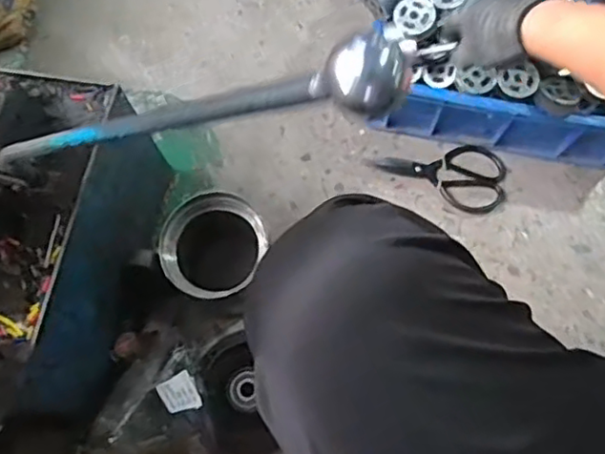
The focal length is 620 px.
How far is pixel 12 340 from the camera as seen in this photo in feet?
1.967

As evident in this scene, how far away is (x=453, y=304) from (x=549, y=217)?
1.962 ft

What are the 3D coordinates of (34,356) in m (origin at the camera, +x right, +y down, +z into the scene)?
(-0.240, 0.111, 0.603)

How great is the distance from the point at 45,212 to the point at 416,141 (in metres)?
0.519

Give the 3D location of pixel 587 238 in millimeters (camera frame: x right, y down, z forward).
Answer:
(409, 13, 883)

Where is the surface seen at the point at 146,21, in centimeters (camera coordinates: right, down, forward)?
(-25.3, -34.0, 99.3)

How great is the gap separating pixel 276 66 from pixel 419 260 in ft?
2.226

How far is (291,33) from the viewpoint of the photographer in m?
0.980

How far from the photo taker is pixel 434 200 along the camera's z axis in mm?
895

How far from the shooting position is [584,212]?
0.893 meters

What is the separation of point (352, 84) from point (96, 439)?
671 millimetres

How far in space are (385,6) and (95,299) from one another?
1.636ft

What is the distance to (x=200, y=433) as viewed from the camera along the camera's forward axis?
0.811m

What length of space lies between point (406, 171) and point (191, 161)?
0.311 m

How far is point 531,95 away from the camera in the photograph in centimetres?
76.7

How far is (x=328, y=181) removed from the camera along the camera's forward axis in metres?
0.910

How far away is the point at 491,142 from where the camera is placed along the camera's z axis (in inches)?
35.11

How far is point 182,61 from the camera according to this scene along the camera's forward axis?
0.972 meters
